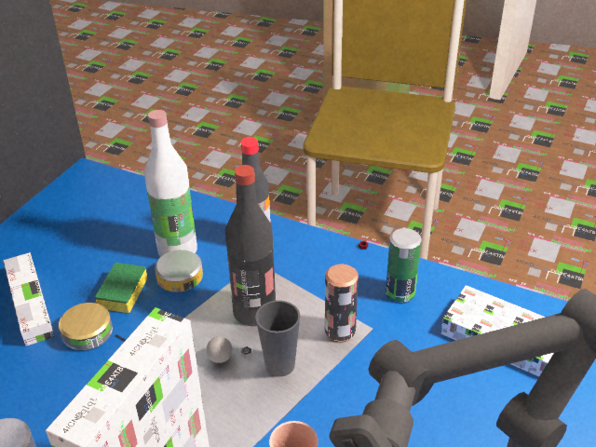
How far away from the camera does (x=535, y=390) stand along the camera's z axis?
3.090ft

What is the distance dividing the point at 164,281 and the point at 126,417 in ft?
1.69

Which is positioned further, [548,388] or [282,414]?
[282,414]

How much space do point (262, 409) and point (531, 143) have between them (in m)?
2.35

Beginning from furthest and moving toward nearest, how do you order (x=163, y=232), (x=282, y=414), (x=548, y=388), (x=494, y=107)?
(x=494, y=107) > (x=163, y=232) > (x=282, y=414) > (x=548, y=388)

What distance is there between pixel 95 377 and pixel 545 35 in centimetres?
353.5

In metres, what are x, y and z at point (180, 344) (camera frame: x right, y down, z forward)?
(-0.146, 0.150, 0.957)

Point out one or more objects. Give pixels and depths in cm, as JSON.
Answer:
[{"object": "can", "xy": [402, 264], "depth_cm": 130.9}, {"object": "ball", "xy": [219, 349], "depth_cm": 123.9}]

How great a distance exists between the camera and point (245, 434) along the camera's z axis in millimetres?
1158

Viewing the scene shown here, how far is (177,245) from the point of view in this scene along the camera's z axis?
1438 millimetres

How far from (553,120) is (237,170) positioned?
2.52 m

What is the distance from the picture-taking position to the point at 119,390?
0.88 m

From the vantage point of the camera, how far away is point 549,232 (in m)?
2.77

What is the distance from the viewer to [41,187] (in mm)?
1643

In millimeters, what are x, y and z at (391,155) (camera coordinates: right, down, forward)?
(285, -205, 2348)

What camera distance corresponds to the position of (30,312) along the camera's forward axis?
4.302 feet

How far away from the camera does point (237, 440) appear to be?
115.1cm

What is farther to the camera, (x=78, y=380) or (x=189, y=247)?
(x=189, y=247)
